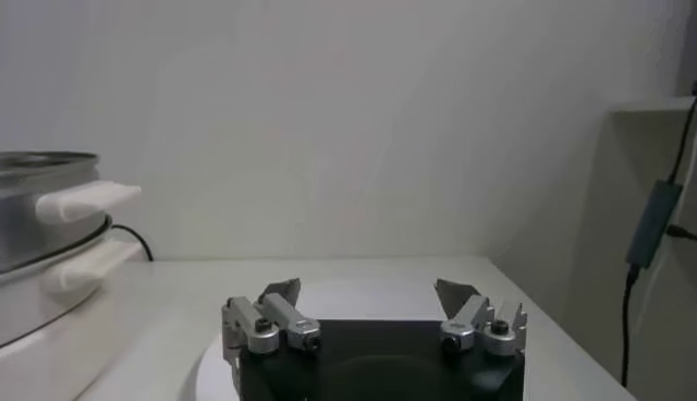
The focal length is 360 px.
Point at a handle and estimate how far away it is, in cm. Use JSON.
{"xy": [66, 205], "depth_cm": 28.8}
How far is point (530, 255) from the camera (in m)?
0.683
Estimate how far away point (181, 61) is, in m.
0.596
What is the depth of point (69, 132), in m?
0.616
